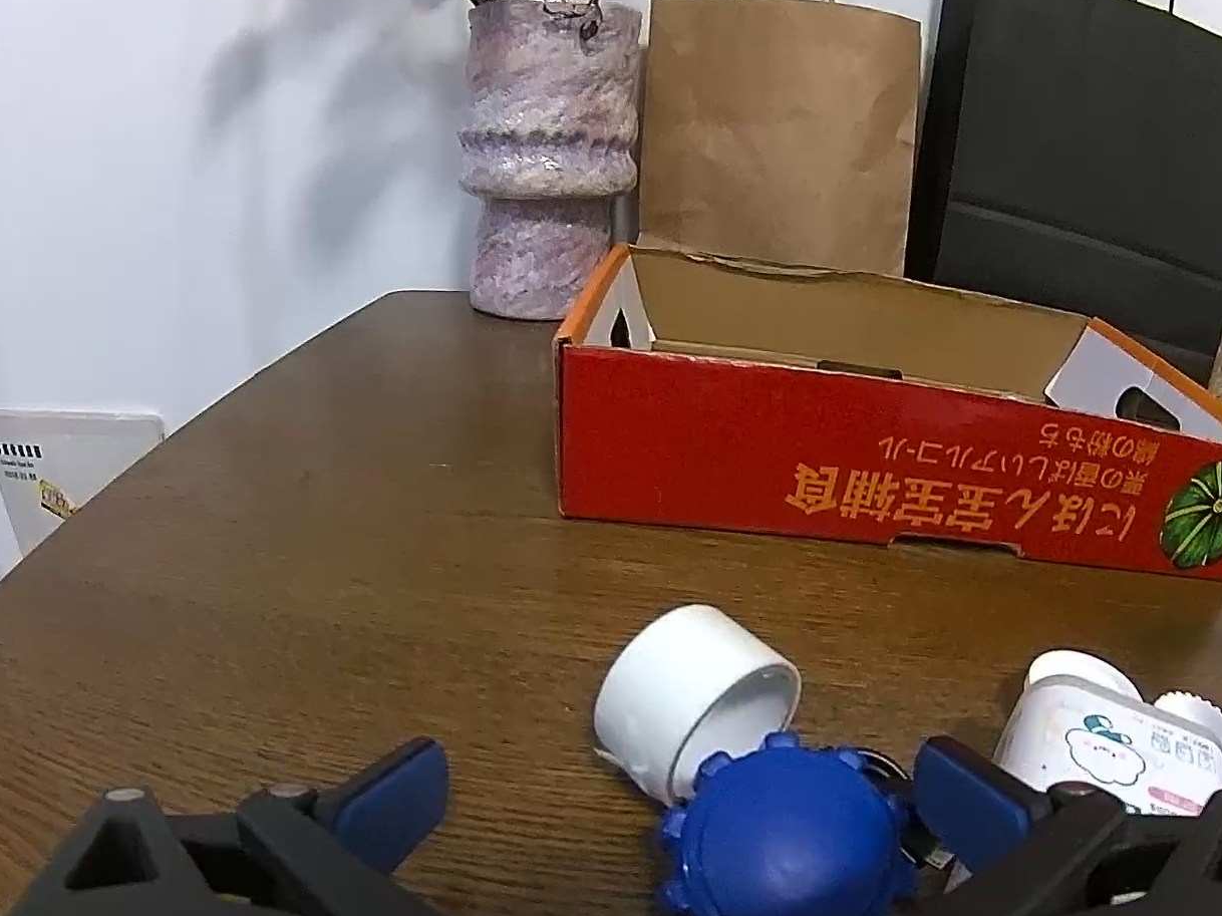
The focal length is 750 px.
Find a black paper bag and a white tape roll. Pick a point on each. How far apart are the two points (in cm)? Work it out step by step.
Black paper bag: at (1090, 141), depth ≈ 41.3 cm
White tape roll: at (694, 685), depth ≈ 15.9 cm
Difference in the image plane ≈ 43.2 cm
Depth difference = 41.3 - 15.9 = 25.4 cm
Straight-line distance = √(difference in the image plane² + depth difference²) = √(43.2² + 25.4²) = 50.1 cm
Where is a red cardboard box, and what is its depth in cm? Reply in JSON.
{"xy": [722, 395], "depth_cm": 25.7}
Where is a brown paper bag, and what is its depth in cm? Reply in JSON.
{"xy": [778, 127], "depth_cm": 47.8}
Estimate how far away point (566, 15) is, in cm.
39.0
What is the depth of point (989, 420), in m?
0.26
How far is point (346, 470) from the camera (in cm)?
31.4
